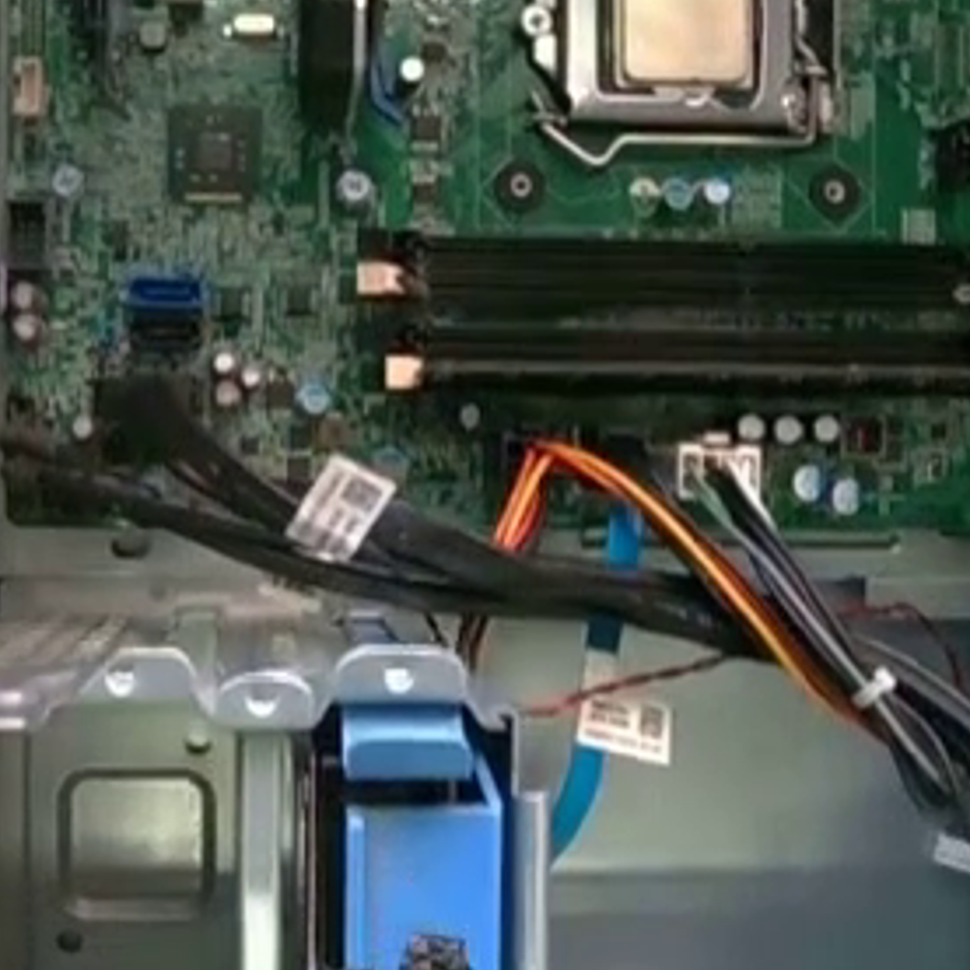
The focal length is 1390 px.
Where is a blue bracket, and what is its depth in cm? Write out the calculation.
Pixel: (421, 856)
Endpoints: (344, 859), (502, 859)
Size in the image = 502 - 344 = 158 px
Physical size ~ 2.1 cm
Distance = focal length * physical size / size in the image = 1390 * 2.1 / 158 = 18.5 cm
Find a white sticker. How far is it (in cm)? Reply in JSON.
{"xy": [344, 506], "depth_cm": 25.1}
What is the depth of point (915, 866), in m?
0.346
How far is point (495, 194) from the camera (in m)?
0.322
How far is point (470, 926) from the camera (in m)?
0.184
